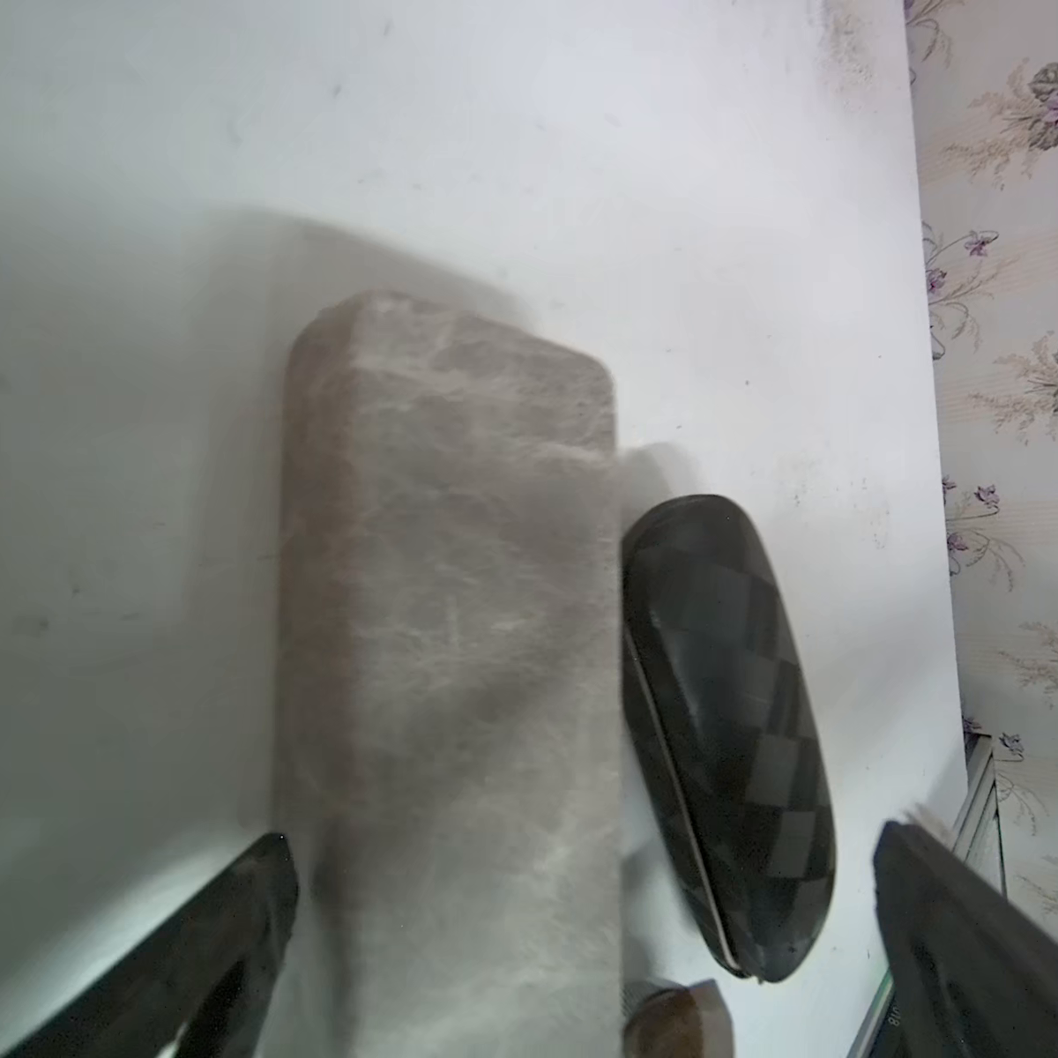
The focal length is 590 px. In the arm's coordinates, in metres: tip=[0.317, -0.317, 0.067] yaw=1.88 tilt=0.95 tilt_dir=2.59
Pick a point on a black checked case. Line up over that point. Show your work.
Black checked case: at (728, 715)
Where the gripper would land: (506, 817)
Gap right in the image ≈ 0.080 m
Gap up in the image ≈ 0.005 m
Image right, in the arm's axes = (cos(yaw), sin(yaw)) = (cos(1.88), sin(1.88)) = (-0.304, 0.953)
Image up, in the arm's axes = (-sin(yaw), cos(yaw)) = (-0.953, -0.304)
Move = gap right * image right + gap up * image up = 0.080 * (-0.304, 0.953) + 0.005 * (-0.953, -0.304) = (-0.029, 0.075) m
Target = tip + move = (0.317, -0.317) + (-0.029, 0.075) = (0.288, -0.242) m
Distance to move = sqrt((-0.029)^2 + 0.075^2) = 0.080 m
Lined up before moving (within 0.02 m)? 0.080 >= 0.02, so no
